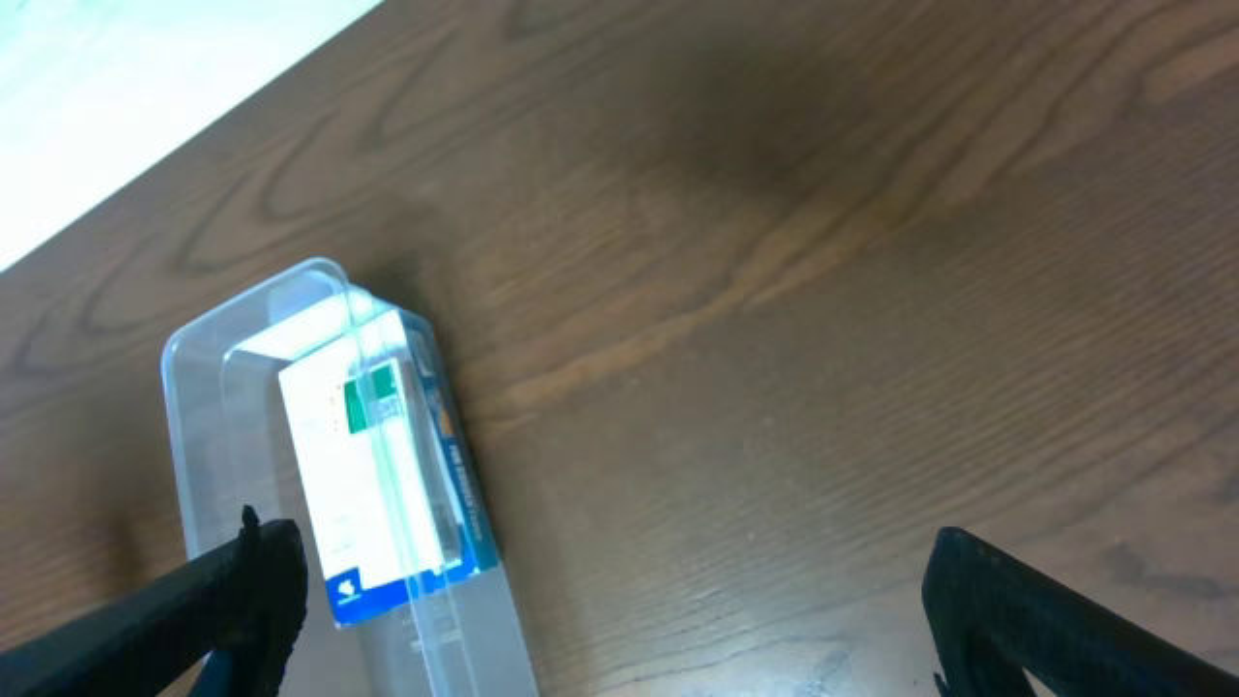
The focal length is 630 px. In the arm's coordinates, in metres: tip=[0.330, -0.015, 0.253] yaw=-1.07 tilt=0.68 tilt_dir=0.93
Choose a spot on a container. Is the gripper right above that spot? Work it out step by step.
Container: at (256, 384)
Going straight down, the gripper lands at: (770, 494)
Error right in the image ≈ -0.321 m
Error up in the image ≈ 0.064 m
Image right, in the arm's axes = (cos(yaw), sin(yaw)) = (cos(-1.07), sin(-1.07)) = (0.480, -0.877)
Image up, in the arm's axes = (-sin(yaw), cos(yaw)) = (0.877, 0.480)
Move = error right × image right + error up × image up = -0.321 × (0.480, -0.877) + 0.064 × (0.877, 0.480) = (-0.098, 0.312) m
Goal = tip + move = (0.330, -0.015) + (-0.098, 0.312) = (0.232, 0.297) m
Distance to move = √((-0.098)² + 0.312²) = 0.327 m
Lined up (within 0.02 m)? 0.327 ≥ 0.02, so no
